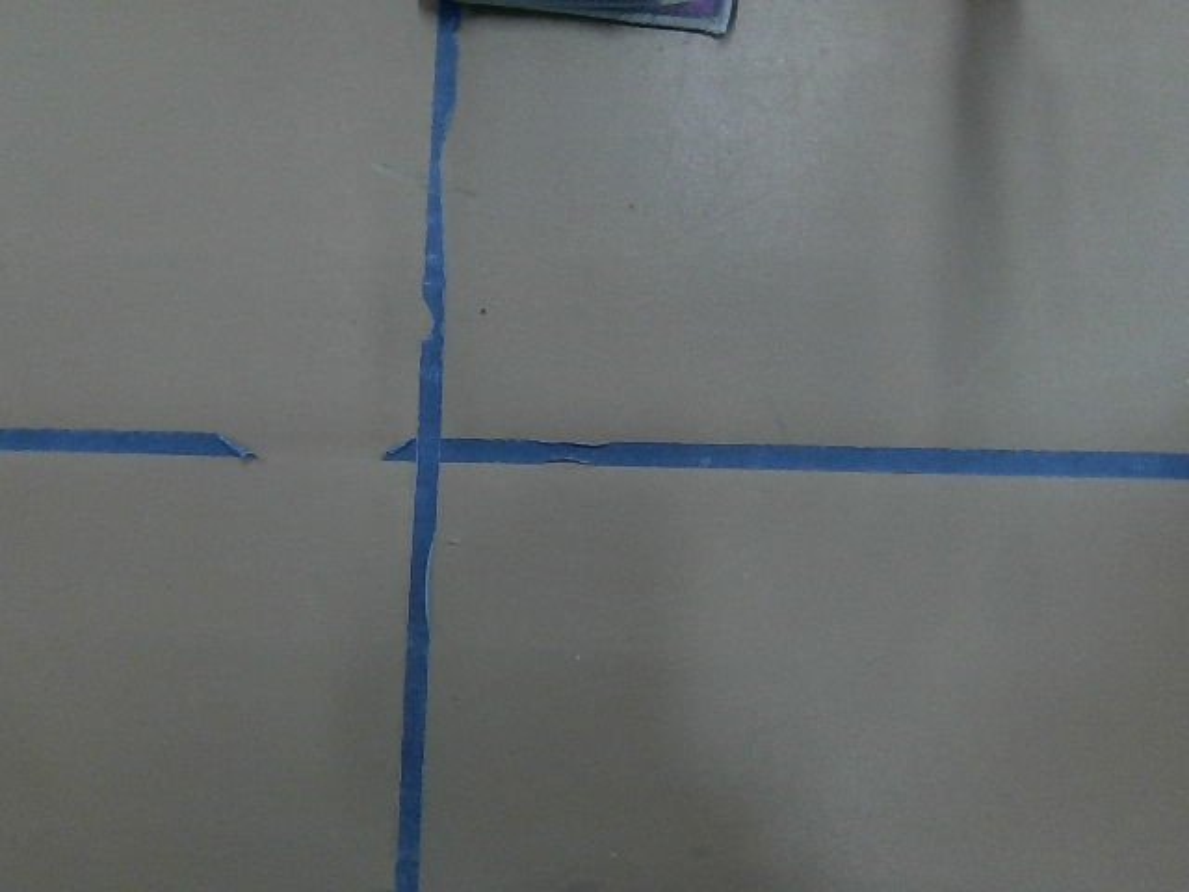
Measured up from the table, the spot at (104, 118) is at 0.0 inches.
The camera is 13.6 inches above the table.
